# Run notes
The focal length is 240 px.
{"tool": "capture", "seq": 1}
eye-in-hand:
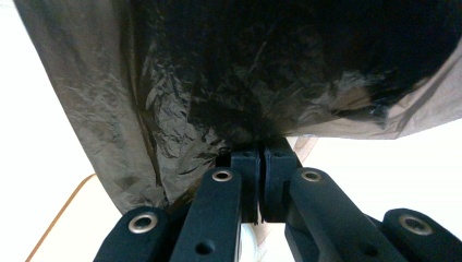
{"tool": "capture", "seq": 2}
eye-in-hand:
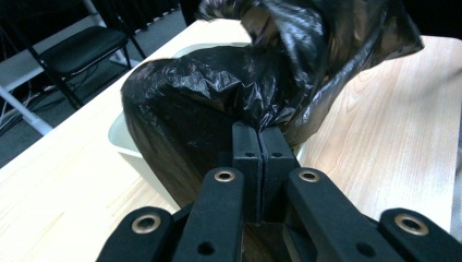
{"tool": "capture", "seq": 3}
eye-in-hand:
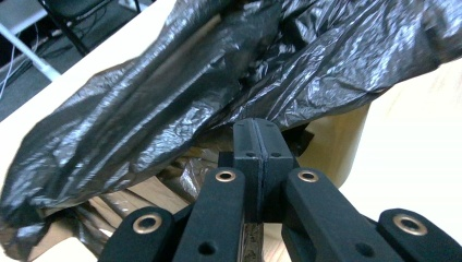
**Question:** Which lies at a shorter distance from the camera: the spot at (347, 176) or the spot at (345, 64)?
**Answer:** The spot at (345, 64).

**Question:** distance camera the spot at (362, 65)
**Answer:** 13.1 centimeters.

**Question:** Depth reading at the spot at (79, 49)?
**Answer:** 117.5 centimeters.

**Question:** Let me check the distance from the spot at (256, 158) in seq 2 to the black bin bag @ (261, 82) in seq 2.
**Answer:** 4.4 centimeters.

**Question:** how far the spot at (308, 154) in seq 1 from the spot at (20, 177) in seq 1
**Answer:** 25.2 centimeters.

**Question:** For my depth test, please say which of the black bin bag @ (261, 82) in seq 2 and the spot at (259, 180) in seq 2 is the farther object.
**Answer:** The black bin bag @ (261, 82) in seq 2.

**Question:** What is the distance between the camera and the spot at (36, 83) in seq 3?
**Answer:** 151.0 centimeters.

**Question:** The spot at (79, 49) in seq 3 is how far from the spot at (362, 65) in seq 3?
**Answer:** 138.8 centimeters.

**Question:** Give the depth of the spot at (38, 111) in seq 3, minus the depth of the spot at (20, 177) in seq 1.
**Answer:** 17.1 centimeters.

